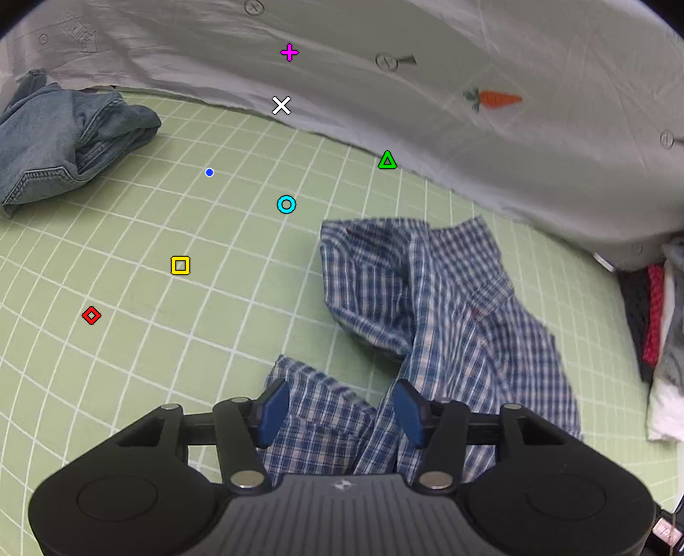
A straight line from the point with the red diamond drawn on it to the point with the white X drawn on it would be 0.363 m long.
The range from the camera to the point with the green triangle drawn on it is 0.411 m.
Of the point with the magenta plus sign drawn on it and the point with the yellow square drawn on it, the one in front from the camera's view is the point with the yellow square drawn on it.
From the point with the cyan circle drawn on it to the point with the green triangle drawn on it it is 0.177 m.
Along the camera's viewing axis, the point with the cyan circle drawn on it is 0.327 m out.
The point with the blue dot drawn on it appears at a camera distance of 0.321 m.
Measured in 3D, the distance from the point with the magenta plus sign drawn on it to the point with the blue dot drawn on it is 0.199 m.
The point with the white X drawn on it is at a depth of 0.386 m.
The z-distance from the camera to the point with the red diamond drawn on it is 0.219 m.
